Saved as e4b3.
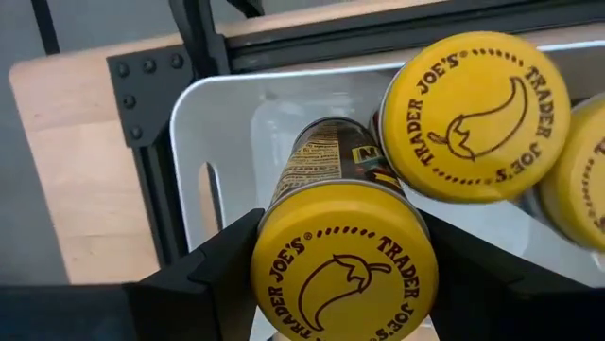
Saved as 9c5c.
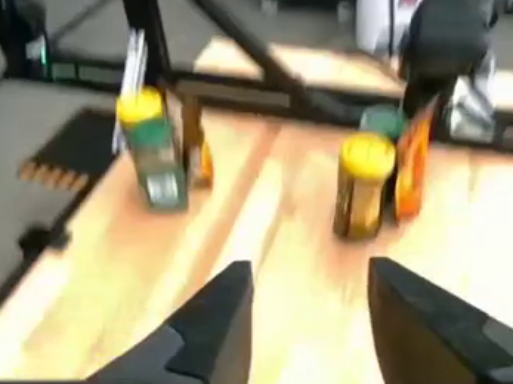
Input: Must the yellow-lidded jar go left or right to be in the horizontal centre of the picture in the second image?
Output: left
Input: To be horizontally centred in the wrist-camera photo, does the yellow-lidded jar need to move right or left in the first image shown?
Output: left
